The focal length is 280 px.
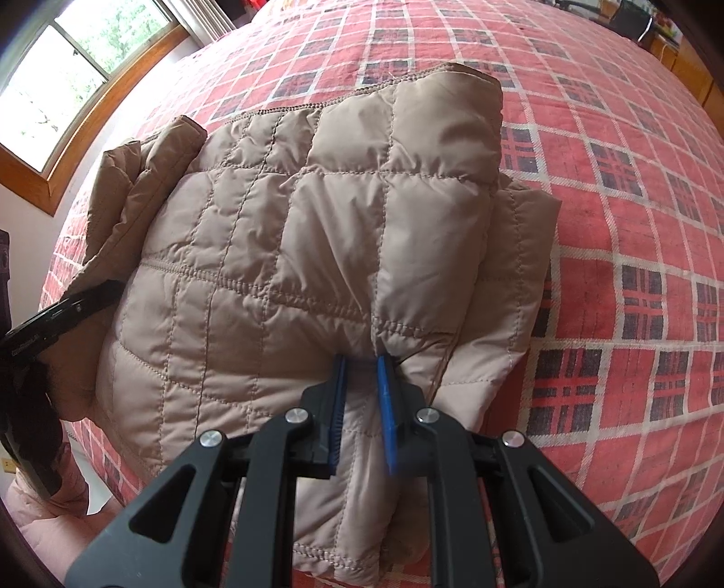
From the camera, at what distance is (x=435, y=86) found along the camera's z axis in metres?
0.088

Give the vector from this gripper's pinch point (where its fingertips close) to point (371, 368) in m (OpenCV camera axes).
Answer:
(0.002, -0.009, -0.023)

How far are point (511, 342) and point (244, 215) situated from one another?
0.421ft

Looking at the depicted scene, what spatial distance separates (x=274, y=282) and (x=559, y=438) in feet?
0.491

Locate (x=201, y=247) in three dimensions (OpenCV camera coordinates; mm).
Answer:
(-82, -26, 122)

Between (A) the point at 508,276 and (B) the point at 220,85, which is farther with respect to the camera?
(B) the point at 220,85

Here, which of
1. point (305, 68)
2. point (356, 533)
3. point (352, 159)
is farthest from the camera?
point (305, 68)

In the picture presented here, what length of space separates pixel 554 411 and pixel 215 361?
0.526 feet

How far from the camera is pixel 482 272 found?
10.4 centimetres

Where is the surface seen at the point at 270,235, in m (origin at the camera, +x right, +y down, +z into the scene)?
(-0.041, -0.028, 0.115)

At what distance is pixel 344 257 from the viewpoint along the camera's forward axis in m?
0.105

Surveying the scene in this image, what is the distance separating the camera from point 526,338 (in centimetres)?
9.3

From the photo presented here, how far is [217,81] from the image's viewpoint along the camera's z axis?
282mm

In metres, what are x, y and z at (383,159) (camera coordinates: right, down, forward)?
(0.008, -0.057, 0.103)

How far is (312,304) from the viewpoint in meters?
0.108

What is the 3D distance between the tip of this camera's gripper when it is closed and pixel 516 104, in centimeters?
21.2

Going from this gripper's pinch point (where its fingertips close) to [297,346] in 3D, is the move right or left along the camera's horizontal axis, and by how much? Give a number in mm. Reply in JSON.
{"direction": "left", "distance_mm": 28}

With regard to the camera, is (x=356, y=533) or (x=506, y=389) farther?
(x=506, y=389)

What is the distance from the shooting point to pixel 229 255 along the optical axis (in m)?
0.116

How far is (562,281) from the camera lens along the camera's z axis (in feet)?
0.364

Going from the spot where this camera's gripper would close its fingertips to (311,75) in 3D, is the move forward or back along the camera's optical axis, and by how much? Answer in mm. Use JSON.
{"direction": "forward", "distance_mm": 87}

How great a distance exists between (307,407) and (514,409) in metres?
0.091

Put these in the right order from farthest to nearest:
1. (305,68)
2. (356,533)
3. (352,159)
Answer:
1. (305,68)
2. (352,159)
3. (356,533)

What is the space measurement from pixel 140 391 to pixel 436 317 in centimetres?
16.2

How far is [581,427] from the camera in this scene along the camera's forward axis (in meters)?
0.092

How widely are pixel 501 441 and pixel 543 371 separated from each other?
0.064 meters

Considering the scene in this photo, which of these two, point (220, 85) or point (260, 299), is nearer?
point (260, 299)
